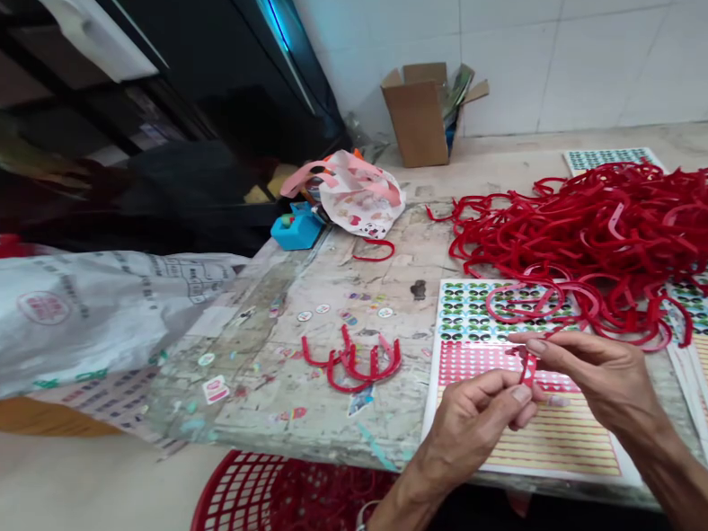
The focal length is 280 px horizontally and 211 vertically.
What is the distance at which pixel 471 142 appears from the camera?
3.179 ft

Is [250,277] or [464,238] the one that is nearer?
[464,238]

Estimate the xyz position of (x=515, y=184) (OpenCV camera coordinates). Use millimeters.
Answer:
(423, -288, 683)

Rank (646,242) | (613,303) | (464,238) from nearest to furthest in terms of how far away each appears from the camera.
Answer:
(646,242), (613,303), (464,238)

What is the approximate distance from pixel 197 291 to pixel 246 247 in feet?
0.76

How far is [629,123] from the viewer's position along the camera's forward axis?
2.460ft

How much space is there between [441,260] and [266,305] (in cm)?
35.6

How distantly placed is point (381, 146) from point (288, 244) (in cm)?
72.8

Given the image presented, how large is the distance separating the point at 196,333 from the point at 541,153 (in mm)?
1055

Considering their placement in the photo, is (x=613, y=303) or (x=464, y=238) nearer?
(x=613, y=303)

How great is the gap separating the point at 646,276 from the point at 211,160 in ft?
4.11

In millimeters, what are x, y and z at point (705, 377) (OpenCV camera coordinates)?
(428, 184, 237)

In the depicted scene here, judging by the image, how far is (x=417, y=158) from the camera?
2.801ft

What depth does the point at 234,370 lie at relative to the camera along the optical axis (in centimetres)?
49.8

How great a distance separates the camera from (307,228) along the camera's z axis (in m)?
0.69

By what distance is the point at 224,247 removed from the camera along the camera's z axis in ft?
3.63

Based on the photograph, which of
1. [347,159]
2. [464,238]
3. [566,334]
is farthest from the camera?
[347,159]

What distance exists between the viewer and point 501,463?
10.15 inches

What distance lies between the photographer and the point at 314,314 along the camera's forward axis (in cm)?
53.5

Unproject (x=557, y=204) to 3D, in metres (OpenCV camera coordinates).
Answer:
(0.338, -0.138, 0.414)

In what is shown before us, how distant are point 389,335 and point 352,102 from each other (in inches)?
41.79

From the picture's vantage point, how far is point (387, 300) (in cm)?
50.8

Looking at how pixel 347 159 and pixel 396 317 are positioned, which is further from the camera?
pixel 347 159
